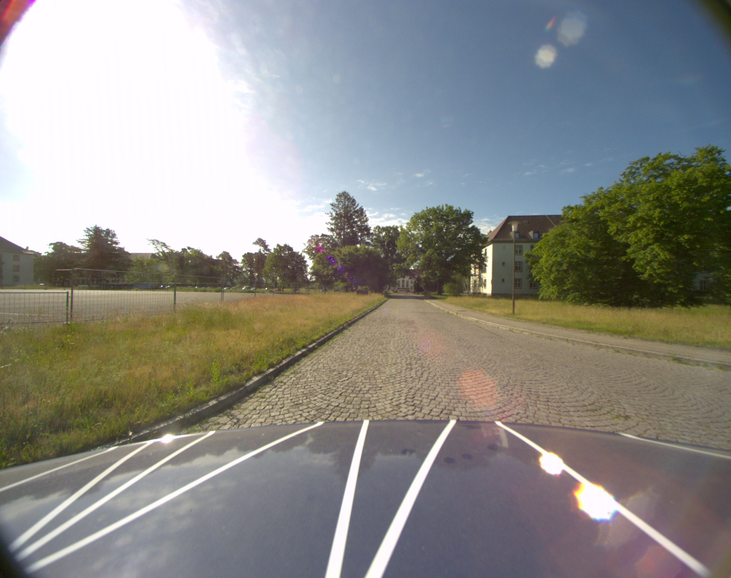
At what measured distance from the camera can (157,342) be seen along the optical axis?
6.56 metres

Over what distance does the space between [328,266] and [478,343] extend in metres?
49.7

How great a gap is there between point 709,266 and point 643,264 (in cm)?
263

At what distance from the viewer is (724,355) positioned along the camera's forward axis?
652 centimetres

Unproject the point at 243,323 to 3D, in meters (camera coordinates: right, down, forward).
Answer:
(-4.20, 1.07, 8.72)

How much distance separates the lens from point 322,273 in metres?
55.8

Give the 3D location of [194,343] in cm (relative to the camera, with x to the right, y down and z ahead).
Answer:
(-422, 127, 628)

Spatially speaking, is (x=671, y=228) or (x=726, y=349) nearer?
(x=726, y=349)

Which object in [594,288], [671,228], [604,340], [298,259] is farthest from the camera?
[298,259]

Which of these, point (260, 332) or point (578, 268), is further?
point (578, 268)

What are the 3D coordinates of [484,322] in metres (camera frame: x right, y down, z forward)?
(6.15, 1.60, 13.42)

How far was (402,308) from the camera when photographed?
78.5 ft

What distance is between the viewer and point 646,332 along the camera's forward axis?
873cm

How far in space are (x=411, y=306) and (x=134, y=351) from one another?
2273 cm

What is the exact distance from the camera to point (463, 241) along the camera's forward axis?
5008 cm

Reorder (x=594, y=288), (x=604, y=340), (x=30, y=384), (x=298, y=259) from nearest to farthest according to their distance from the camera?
1. (x=30, y=384)
2. (x=604, y=340)
3. (x=594, y=288)
4. (x=298, y=259)

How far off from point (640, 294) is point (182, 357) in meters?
29.2

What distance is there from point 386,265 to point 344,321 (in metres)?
45.8

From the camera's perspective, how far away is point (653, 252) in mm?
16307

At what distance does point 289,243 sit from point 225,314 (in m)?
54.7

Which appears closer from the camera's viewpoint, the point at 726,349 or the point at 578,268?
the point at 726,349

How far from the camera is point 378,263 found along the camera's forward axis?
55.1 meters

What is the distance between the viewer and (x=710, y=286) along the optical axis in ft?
56.1
